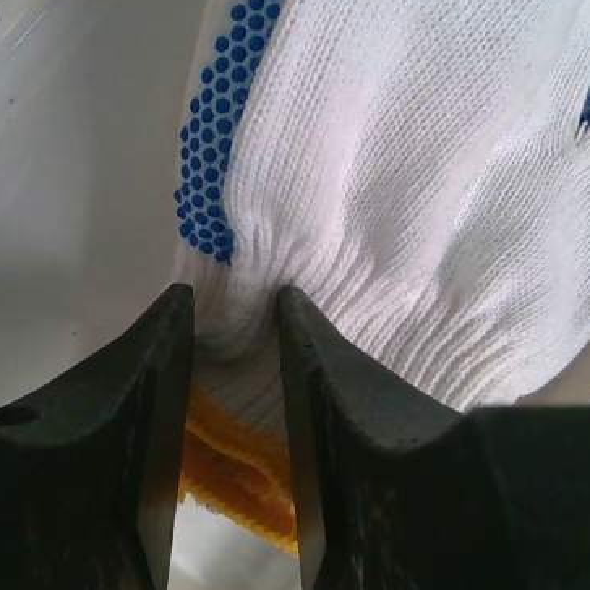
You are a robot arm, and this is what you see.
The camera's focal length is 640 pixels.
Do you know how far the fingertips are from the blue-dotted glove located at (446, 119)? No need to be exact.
6 cm

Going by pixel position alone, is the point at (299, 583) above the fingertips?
no

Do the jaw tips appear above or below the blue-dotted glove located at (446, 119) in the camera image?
below

